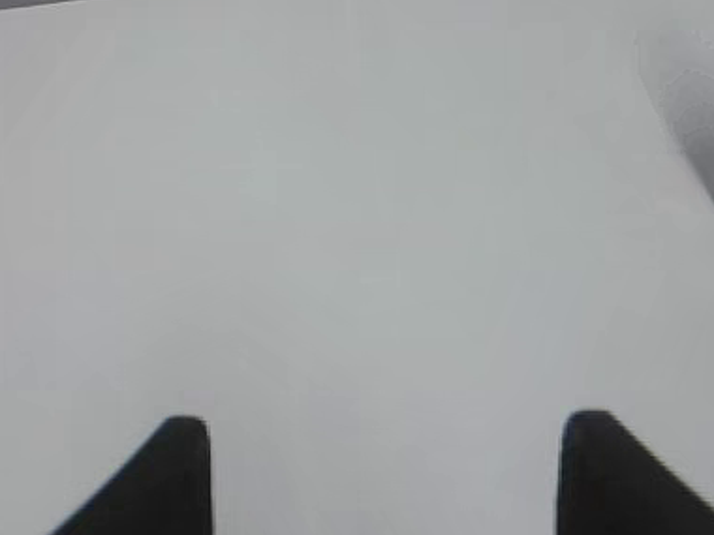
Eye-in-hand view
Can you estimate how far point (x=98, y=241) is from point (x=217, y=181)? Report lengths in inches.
3.0 inches.

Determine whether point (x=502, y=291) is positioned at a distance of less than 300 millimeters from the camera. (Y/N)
N.

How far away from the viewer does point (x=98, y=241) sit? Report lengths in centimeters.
52.1 centimeters.

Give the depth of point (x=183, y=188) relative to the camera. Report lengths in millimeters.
547 millimeters.

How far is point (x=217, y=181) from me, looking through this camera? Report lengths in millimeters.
549 millimeters.

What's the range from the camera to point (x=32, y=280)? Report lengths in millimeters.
503 millimeters.

